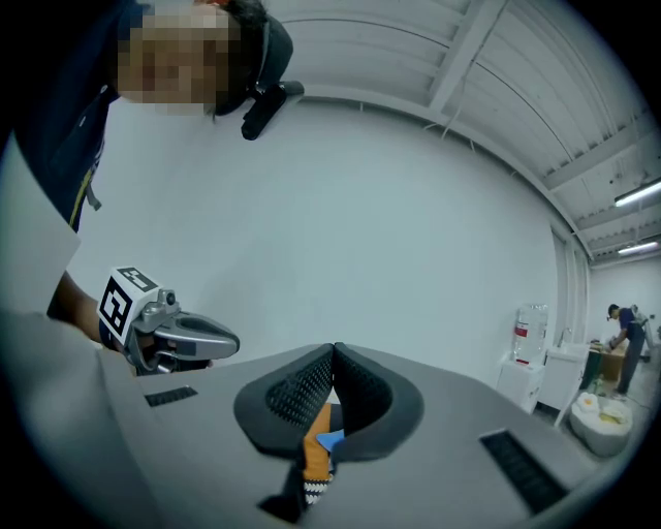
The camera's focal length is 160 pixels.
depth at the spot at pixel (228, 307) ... 72.3 centimetres
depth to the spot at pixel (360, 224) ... 84.3 centimetres
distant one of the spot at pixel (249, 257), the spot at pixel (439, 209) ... the spot at pixel (439, 209)
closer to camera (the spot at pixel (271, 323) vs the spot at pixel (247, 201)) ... the spot at pixel (271, 323)
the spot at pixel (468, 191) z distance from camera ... 96.6 centimetres
